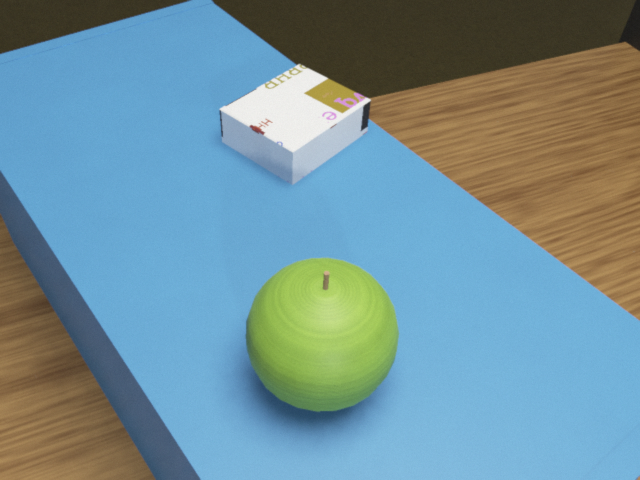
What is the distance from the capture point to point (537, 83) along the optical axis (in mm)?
885

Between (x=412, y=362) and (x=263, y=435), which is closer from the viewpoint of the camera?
(x=263, y=435)

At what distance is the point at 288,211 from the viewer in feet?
1.345

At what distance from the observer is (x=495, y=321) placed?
355 millimetres

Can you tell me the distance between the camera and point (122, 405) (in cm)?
43.8

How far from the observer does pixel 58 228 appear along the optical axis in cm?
39.1

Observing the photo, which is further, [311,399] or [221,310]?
[221,310]

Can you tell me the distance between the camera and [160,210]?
1.330 feet

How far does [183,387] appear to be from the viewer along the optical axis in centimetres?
31.8

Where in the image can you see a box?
(294,122)

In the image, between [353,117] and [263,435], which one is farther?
[353,117]

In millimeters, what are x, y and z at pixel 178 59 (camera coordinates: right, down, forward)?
(-119, -152, 533)

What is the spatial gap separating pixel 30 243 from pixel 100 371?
0.112 metres

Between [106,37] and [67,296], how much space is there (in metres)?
0.251

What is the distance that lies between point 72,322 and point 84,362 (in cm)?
7.9

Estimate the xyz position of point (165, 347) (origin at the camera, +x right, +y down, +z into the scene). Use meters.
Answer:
(-0.082, 0.057, 0.334)

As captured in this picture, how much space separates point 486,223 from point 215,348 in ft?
0.630

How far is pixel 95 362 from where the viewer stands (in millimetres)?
465
